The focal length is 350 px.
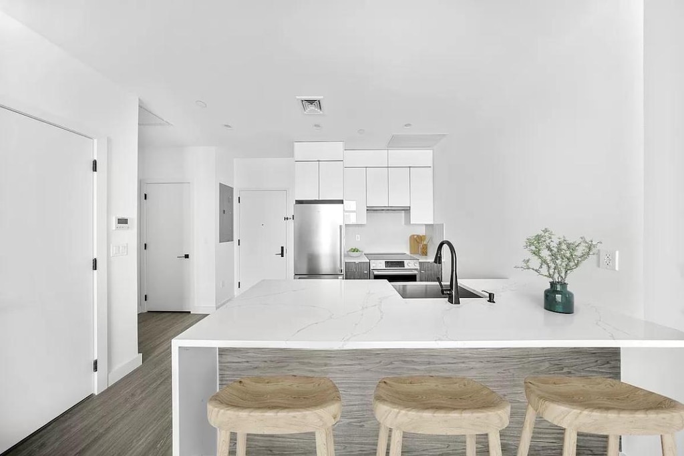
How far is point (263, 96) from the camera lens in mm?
3141

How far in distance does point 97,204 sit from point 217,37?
61.6 inches

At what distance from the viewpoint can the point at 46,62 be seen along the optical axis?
224 cm

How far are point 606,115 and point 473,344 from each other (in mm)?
1485

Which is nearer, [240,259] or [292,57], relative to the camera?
[292,57]

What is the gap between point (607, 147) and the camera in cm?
181

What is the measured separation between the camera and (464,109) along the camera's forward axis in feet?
11.1

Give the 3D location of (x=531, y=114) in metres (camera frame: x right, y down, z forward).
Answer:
(1.38, -0.83, 2.53)

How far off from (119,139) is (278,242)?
299 cm

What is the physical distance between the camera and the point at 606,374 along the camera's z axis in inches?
62.2

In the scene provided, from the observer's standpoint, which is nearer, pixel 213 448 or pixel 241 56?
pixel 213 448

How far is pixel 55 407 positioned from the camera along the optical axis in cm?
229

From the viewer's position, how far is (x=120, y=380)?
2873 mm

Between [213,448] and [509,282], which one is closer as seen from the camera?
[213,448]

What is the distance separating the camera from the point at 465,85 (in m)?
2.89

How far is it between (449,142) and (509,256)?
1913 millimetres

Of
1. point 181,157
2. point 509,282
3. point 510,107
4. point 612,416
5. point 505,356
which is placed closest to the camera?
point 612,416

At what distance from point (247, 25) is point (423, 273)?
3.37m

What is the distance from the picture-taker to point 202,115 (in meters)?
3.67

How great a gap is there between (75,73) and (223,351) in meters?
2.33

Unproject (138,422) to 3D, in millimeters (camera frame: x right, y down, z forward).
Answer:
(-1327, 1272, 2262)

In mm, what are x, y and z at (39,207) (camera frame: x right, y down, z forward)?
(-1910, -126, 2186)

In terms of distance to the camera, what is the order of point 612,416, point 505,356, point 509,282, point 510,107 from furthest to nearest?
point 510,107 → point 509,282 → point 505,356 → point 612,416
